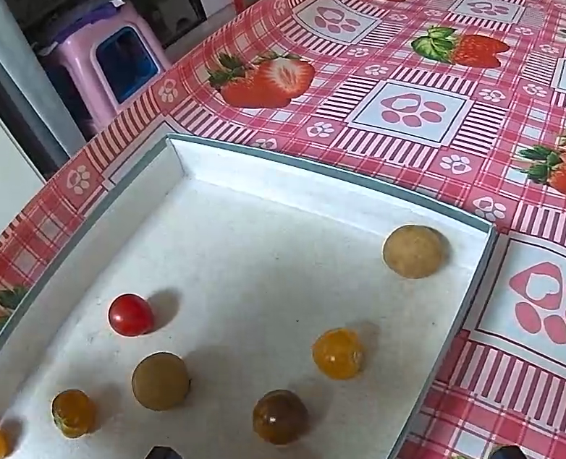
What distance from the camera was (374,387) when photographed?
7.05 inches

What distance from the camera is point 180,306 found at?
0.23 metres

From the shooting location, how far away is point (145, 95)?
29.8 centimetres

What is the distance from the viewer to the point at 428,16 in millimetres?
420

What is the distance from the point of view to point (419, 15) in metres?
0.43

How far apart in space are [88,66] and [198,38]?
77.1cm

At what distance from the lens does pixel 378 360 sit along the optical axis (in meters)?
0.19

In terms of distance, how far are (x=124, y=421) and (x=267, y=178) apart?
153mm

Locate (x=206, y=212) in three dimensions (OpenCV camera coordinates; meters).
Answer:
(-0.047, -0.011, 0.273)

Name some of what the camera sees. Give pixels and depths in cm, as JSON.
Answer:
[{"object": "white shallow tray", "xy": [331, 181], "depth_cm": 23.1}]

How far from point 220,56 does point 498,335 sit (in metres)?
0.30

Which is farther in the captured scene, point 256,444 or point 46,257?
point 46,257

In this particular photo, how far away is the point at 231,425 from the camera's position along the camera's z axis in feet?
0.59

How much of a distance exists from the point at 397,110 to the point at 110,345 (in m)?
0.24

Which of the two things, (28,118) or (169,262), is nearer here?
(169,262)

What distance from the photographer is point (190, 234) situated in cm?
26.4

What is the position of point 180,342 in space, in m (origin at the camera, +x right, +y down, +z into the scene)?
(-0.052, 0.055, 0.215)

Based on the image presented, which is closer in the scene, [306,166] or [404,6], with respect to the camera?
[306,166]
